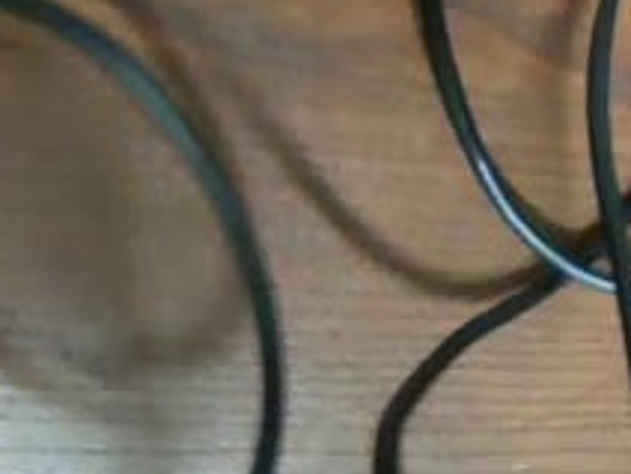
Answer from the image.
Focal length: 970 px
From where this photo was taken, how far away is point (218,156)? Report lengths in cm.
19.6
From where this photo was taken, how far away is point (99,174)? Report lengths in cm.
19.1
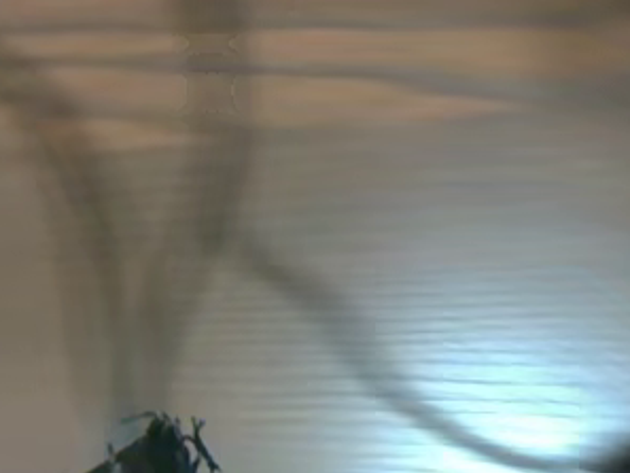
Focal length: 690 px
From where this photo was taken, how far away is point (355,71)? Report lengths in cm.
20.9
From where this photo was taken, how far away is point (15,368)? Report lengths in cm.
28.7
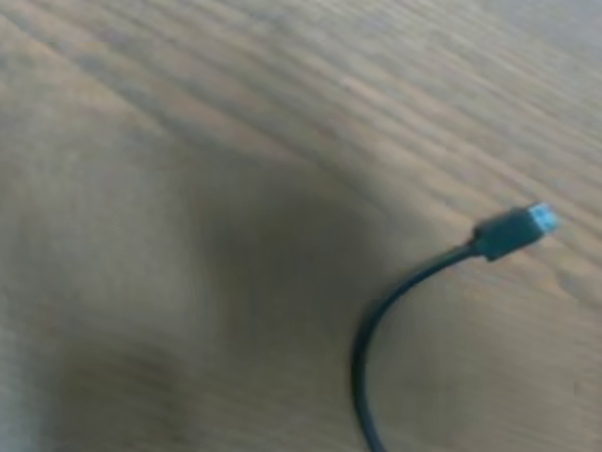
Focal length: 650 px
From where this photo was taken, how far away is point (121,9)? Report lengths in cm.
26.4
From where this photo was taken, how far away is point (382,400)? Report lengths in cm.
22.9
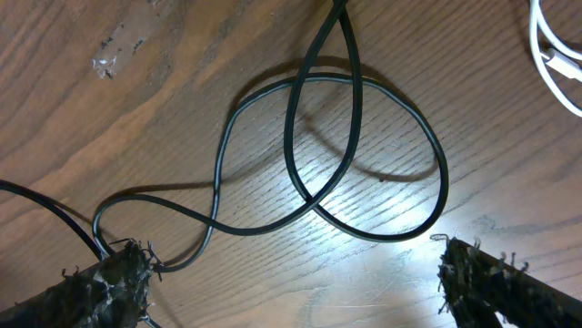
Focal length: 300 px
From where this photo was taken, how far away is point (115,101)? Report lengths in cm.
18.4
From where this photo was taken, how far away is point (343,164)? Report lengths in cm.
18.5
